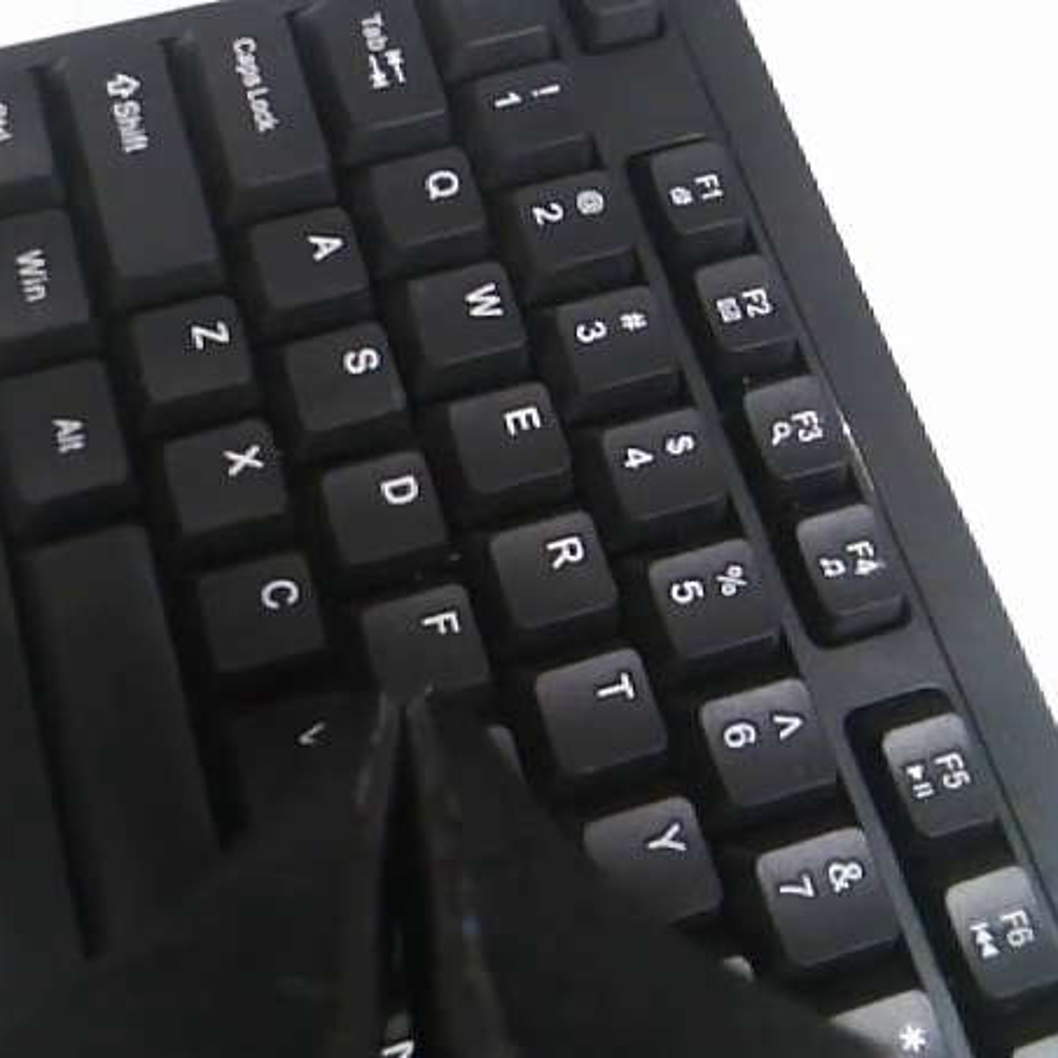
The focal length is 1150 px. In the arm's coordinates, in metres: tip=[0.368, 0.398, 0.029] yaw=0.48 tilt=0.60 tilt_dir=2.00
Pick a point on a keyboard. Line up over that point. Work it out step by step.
Keyboard: at (318, 356)
Spot straight below the gripper: (388, 832)
Gap right in the picture ≈ -0.010 m
Gap up in the picture ≈ 0.063 m
Picture right, in the arm's axes = (cos(yaw), sin(yaw)) = (cos(0.48), sin(0.48)) = (0.887, 0.462)
Picture up, in the arm's axes = (-sin(yaw), cos(yaw)) = (-0.462, 0.887)
Move = gap right × picture right + gap up × picture up = -0.010 × (0.887, 0.462) + 0.063 × (-0.462, 0.887) = (-0.038, 0.051) m
Goal = tip + move = (0.368, 0.398) + (-0.038, 0.051) = (0.330, 0.449) m
Length of the move = √((-0.038)² + 0.051²) = 0.064 m
Lined up already (within 0.02 m)? 0.064 ≥ 0.02, so no
